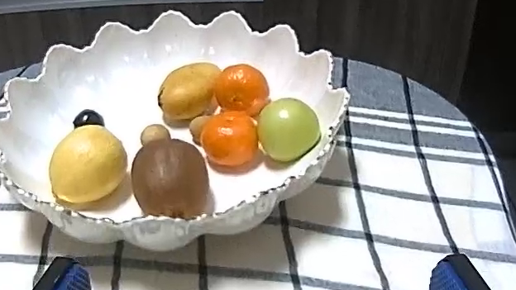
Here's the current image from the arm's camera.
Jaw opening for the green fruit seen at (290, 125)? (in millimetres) Approx. 46 mm
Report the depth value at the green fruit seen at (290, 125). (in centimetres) Approx. 37.5 cm
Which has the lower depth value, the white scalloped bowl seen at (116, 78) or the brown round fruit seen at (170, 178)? The brown round fruit
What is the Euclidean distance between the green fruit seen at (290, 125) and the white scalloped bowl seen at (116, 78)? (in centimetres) Approx. 20.0 cm
